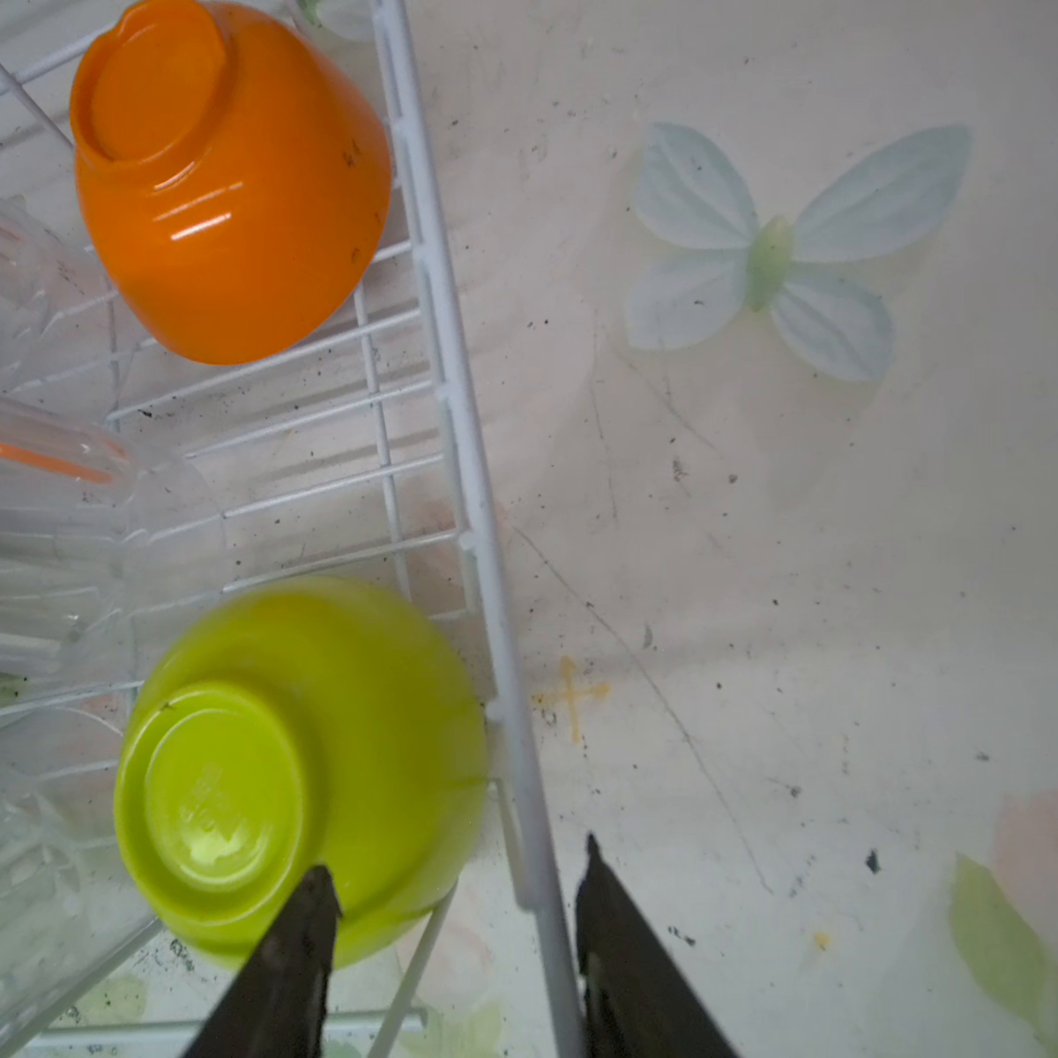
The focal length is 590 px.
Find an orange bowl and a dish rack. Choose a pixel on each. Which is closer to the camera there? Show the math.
Orange bowl: at (232, 141), depth ≈ 16.4 cm
Dish rack: at (384, 494), depth ≈ 22.9 cm
Compare the depths: 16.4 < 22.9
Closer: orange bowl
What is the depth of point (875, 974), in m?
0.170
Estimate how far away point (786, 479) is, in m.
0.193
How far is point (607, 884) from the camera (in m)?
0.086
